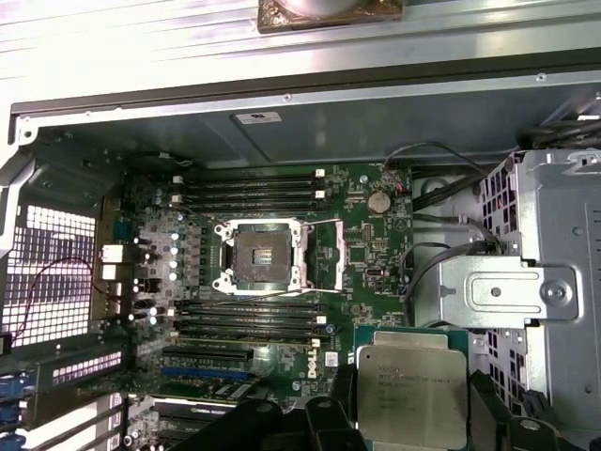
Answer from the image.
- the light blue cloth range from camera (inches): Not in frame
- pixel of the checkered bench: Not in this picture
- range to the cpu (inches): 5.4
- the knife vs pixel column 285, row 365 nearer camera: No knife visible
